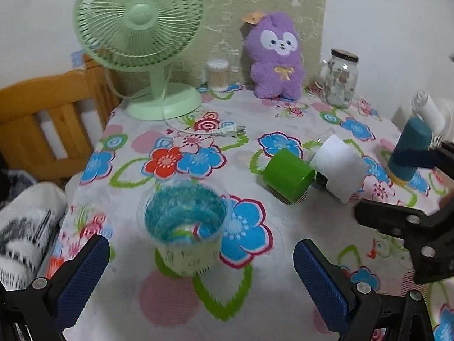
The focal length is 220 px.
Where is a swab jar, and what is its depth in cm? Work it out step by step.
Position in the image: (218, 75)
Edge pixels: (205, 74), (229, 74)
Apparent size = 229 - 205 = 24 px
Physical size ≈ 5.7 cm
Distance = focal length * physical size / apparent size = 220 * 5.7 / 24 = 52.2 cm
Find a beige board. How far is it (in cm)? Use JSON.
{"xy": [306, 13], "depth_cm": 41.8}
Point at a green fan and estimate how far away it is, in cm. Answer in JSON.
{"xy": [140, 31], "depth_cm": 27.5}
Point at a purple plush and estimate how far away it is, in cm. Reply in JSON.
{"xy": [277, 56], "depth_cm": 42.2}
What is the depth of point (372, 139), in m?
0.357
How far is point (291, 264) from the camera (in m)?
0.200
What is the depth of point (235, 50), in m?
0.497
